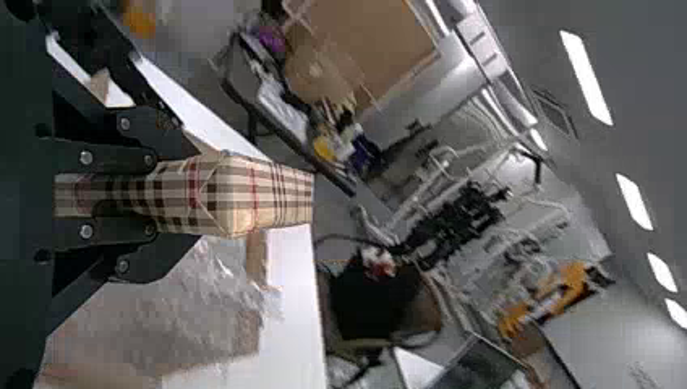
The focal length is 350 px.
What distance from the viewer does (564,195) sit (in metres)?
6.633

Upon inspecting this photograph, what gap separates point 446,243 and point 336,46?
2.186 metres

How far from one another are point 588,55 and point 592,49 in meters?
0.117

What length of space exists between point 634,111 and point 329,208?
9.966 ft

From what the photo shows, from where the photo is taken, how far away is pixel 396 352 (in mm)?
1041

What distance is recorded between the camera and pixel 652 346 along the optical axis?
313.87 inches

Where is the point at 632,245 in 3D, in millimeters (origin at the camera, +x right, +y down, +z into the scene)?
(5288, 983, 6501)

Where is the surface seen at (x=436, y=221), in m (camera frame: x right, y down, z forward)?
(0.766, 0.248, 3.080)

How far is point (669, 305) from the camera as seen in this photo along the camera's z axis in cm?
722.6

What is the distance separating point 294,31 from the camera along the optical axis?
325.9 centimetres

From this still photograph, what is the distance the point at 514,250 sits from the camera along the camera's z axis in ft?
12.672

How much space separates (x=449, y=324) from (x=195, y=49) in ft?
12.541

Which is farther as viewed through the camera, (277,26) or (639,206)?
(639,206)

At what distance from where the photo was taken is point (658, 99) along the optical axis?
2.891 m

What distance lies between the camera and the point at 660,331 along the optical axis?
7992mm

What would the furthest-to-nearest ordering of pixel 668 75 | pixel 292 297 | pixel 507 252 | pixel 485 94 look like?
pixel 485 94 > pixel 507 252 > pixel 668 75 > pixel 292 297

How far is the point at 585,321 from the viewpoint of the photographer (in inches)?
353.30

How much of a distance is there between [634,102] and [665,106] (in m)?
0.350

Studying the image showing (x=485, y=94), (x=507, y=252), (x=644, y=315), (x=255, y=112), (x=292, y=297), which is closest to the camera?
(x=292, y=297)

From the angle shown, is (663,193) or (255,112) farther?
(663,193)

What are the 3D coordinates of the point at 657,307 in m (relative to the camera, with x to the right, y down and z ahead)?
(7.234, 2.687, 8.208)

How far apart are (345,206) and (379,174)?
1.272 m

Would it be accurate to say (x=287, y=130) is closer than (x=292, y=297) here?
No
